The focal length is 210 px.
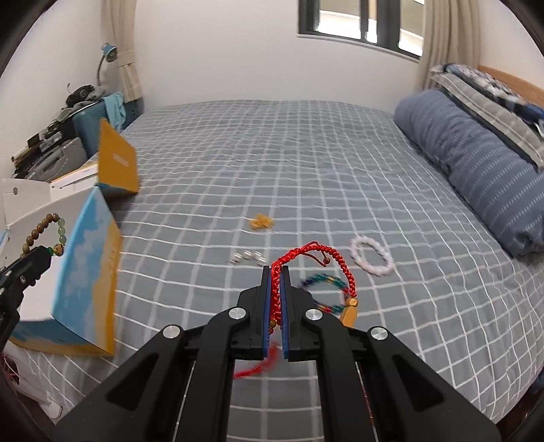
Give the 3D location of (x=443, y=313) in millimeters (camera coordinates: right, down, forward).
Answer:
(248, 138, 216)

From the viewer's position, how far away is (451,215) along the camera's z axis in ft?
1.285

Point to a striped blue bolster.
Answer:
(476,163)

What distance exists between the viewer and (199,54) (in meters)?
0.826

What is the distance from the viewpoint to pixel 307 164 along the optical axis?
1.854 ft

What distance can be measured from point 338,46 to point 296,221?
1041 mm

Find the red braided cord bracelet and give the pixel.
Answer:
(319, 258)

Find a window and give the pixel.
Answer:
(360, 20)

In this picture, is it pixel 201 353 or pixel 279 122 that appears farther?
pixel 279 122

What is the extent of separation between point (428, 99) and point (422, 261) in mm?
752

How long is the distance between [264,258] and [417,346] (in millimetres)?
254

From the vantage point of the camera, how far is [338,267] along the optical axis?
290 mm

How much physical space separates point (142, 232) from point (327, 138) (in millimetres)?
674

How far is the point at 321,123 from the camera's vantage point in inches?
32.05

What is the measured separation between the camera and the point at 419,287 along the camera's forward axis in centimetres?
25.6

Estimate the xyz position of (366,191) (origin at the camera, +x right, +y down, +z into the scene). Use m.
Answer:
(0.211, -0.071, 0.465)

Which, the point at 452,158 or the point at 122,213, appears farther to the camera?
the point at 452,158

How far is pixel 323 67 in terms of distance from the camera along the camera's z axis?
0.871m

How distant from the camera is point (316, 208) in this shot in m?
0.401

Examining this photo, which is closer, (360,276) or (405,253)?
(360,276)
